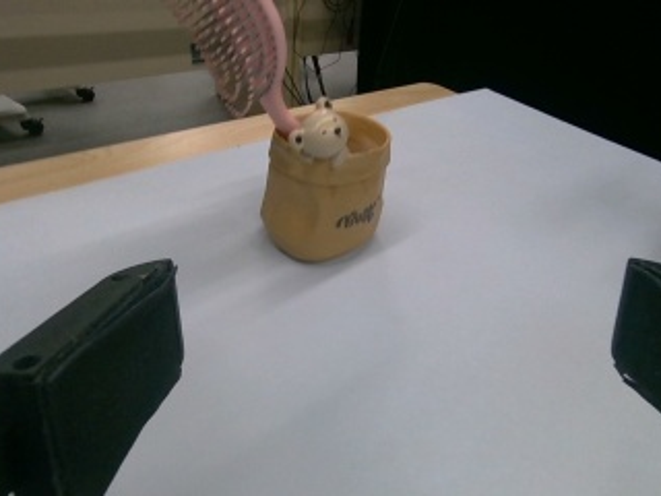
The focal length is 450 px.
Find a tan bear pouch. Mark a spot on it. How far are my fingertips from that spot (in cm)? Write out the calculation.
Where the fingertips would meet: at (388, 278), depth: about 11.4 cm
Tan bear pouch: at (323, 197), depth: about 27.1 cm
Forward = object depth - fingertip depth = 27.1 - 11.4 = 15.7 cm
Right of the fingertips: about -2.6 cm
Down from the fingertips: about -3.8 cm
Distance = sqrt(forward^2 + right^2 + down^2) = sqrt(15.7^2 + (-2.6)^2 + (-3.8)^2) = 16.4 cm
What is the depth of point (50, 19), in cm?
112.8
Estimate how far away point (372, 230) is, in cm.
31.6
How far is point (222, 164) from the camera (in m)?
0.395
